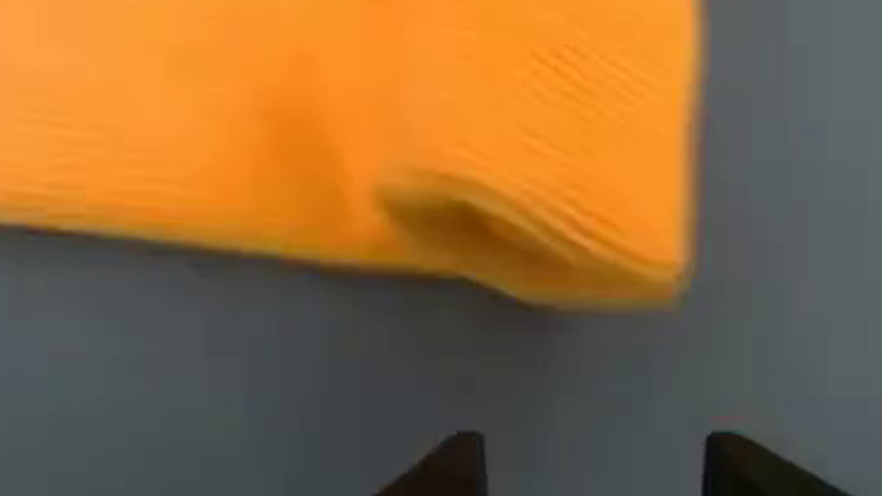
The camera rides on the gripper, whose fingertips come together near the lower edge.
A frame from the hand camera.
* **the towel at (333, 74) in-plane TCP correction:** 4.0 centimetres left, 5.2 centimetres up.
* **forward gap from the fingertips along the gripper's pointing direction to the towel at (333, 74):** 3.5 centimetres.
